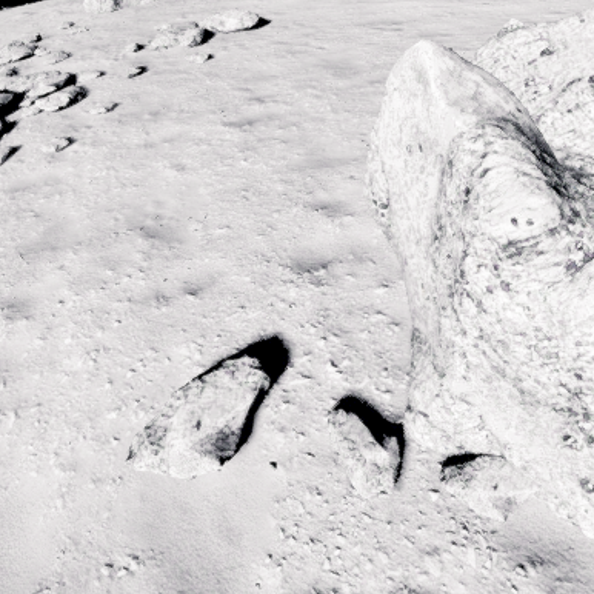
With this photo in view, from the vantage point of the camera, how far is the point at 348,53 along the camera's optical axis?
35.2 ft

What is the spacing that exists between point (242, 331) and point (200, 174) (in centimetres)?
346

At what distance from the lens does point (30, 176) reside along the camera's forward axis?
331 inches

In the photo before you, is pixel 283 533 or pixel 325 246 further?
pixel 325 246

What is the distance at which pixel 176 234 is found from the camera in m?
6.54

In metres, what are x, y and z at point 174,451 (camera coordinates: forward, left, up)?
(4.06, 1.00, -1.20)

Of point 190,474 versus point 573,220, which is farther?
point 190,474

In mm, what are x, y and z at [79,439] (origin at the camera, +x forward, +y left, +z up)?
(4589, 2028, -1285)

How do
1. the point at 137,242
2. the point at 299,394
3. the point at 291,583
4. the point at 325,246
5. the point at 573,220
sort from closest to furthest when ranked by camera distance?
the point at 573,220 < the point at 291,583 < the point at 299,394 < the point at 325,246 < the point at 137,242

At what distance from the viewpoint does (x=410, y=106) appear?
11.9 ft

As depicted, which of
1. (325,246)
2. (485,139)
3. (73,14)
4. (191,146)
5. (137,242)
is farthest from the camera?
(73,14)

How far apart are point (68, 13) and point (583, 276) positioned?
25.9 m

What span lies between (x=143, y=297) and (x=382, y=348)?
2.79 m

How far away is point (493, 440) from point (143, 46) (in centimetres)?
1451

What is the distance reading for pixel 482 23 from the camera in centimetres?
1109

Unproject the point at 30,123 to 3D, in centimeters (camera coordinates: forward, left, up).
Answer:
(1031, 615, 398)

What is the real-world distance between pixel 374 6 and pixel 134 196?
412 inches

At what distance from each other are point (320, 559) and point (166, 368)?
222 centimetres

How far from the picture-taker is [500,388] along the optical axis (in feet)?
11.9

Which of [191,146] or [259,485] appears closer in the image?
[259,485]

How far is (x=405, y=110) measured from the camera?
3702mm

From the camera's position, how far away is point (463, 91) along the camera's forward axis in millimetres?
3389

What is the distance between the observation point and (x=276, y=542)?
12.7 feet
